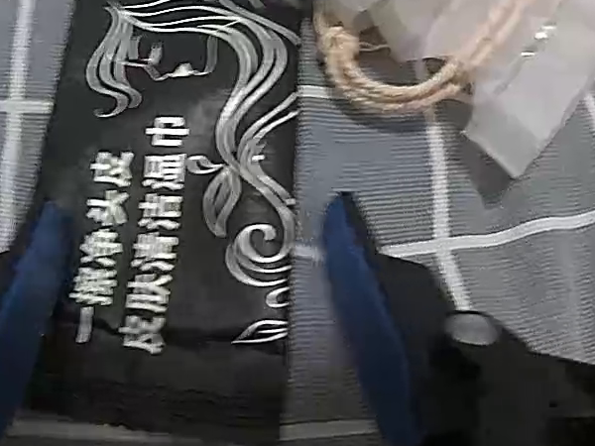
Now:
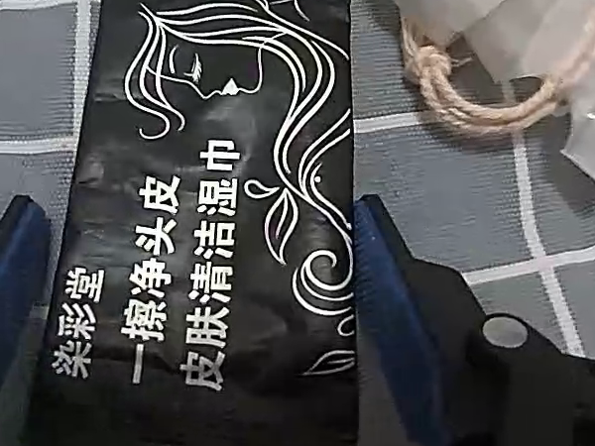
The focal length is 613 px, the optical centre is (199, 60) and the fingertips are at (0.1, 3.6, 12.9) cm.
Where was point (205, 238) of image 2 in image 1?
[150, 210]
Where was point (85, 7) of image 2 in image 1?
out of view
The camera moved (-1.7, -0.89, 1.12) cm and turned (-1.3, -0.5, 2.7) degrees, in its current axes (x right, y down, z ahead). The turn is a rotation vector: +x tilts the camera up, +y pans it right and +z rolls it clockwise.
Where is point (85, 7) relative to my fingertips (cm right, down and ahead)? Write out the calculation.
In image 1: out of view, so can't triangulate
Depth ≈ 14.6 cm
Right of the camera = (x - centre x) · depth / focal length = (85 - 199) · 14.6 / 613 = -2.7 cm
Down from the camera = (y - centre y) · depth / focal length = (7 - 60) · 14.6 / 613 = -1.3 cm
Offset = (right, down, depth) - fingertips = (-2.7, -1.3, 14.6) - (0.1, 3.6, 12.9) = (-2.8, -4.9, 1.7) cm
Is that point where the fingertips would close? no
